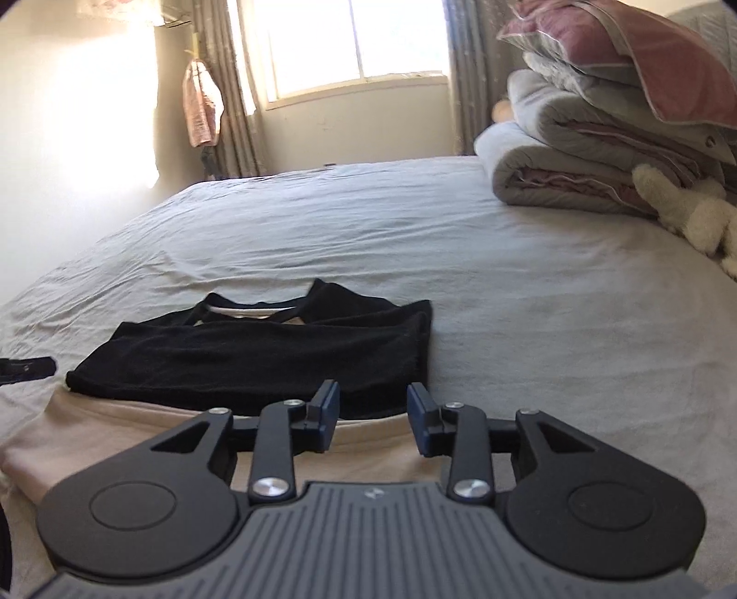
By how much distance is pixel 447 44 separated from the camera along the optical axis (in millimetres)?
1691

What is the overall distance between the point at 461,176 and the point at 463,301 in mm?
701

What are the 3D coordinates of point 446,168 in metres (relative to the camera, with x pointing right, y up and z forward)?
(0.244, 0.445, 1.037)

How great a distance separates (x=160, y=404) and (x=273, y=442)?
0.766 ft

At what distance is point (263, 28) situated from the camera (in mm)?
1925

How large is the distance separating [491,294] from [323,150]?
2.355 meters

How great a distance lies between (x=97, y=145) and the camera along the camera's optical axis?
1.363 meters

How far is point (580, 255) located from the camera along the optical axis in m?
0.397

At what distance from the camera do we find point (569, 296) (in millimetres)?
322

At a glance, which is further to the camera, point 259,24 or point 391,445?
point 259,24

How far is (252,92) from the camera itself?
213.9 cm

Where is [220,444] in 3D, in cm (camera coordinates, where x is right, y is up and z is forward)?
(-3.5, -3.2, 6.9)

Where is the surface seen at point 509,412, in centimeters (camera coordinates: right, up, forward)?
(9.4, -7.3, 21.3)

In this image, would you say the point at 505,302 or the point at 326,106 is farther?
the point at 326,106

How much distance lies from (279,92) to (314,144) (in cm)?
56.5

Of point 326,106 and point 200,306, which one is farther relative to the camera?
point 326,106

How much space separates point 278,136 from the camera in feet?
7.670

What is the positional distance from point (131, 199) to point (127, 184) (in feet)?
0.356

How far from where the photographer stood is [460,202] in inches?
26.82

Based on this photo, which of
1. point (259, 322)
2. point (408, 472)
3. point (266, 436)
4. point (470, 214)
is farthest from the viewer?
point (470, 214)

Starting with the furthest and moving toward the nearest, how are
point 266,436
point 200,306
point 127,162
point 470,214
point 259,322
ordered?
point 127,162, point 470,214, point 200,306, point 259,322, point 266,436

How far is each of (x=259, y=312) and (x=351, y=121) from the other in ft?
7.520

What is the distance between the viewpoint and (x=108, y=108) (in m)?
1.367
